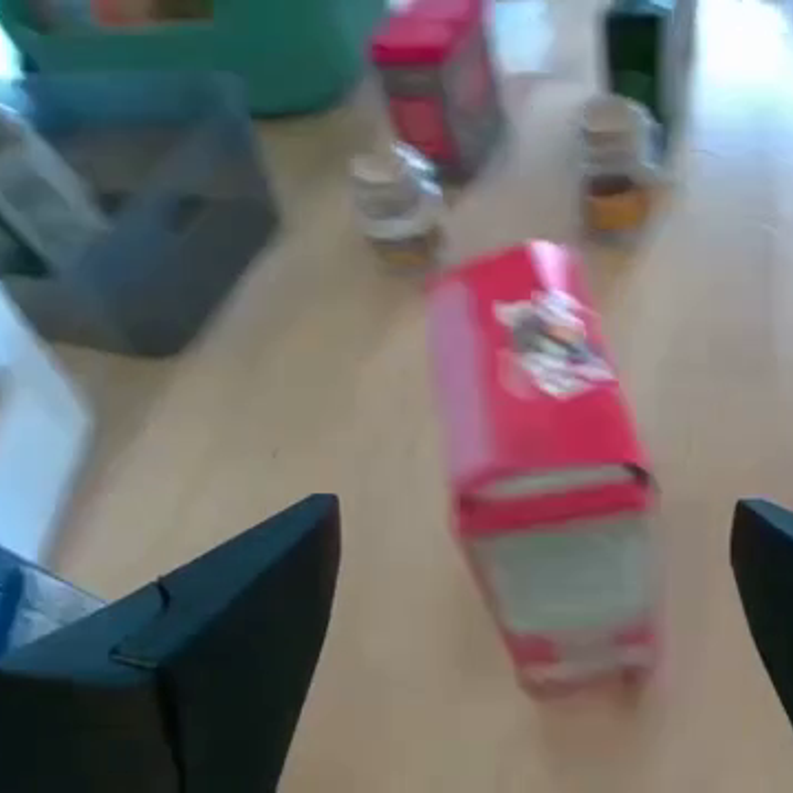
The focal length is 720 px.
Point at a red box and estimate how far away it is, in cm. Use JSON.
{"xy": [545, 459], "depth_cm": 13.7}
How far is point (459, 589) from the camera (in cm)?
26.0
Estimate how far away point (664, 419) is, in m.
0.286
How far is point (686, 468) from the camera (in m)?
0.271
